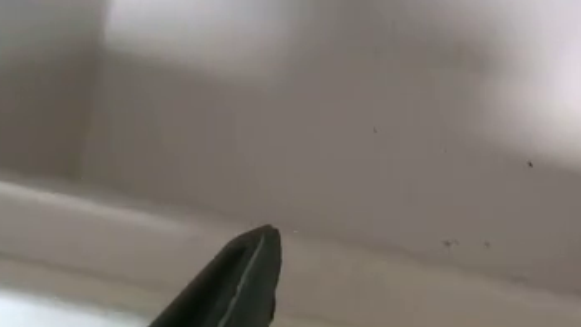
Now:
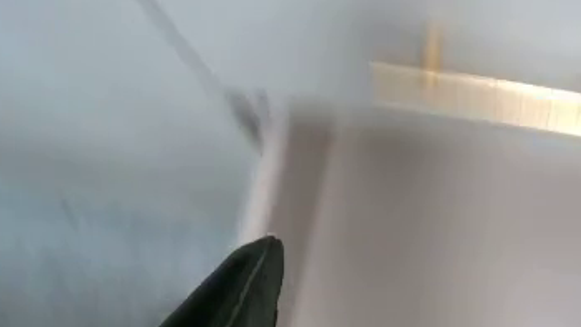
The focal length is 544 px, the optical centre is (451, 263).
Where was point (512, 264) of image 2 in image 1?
[529, 36]
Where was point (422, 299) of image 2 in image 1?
[341, 89]
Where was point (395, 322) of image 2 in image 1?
[284, 133]
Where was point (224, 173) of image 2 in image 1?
out of view
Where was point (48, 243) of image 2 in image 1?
out of view
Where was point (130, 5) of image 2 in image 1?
out of view
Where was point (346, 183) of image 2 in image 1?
out of view
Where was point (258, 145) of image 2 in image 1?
out of view
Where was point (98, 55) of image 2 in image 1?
out of view
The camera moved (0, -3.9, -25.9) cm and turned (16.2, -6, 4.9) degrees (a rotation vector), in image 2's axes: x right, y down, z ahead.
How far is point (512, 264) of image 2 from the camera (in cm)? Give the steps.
Same point in image 1: (529, 36)
Lens distortion: small
Without the rotation = (529, 36) rotated by (-16.2, 6, -4.9) degrees = (568, 191)
Shift in y = 191 − 264 = -73 px
Pixels from centre = 191 − 263 = -72 px
Depth = (focal length × move down − pixels from centre × move ahead) / shift = (544 × (-3.9) − (-72) × (-25.9)) / (-73) = (-2121.6 − 1864.8) / (-73) = -3986.4 / (-73) = 54.6 cm
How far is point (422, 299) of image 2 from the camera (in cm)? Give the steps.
Same point in image 1: (341, 89)
Lens distortion: small
Without the rotation = (341, 89) rotated by (-16.2, 6, -4.9) degrees = (396, 257)
Shift in y = 257 − 299 = -42 px
Pixels from centre = 257 − 263 = -6 px
Depth = (focal length × move down − pixels from centre × move ahead) / shift = (544 × (-3.9) − (-6) × (-25.9)) / (-42) = (-2121.6 − 155.4) / (-42) = -2277 / (-42) = 54.2 cm
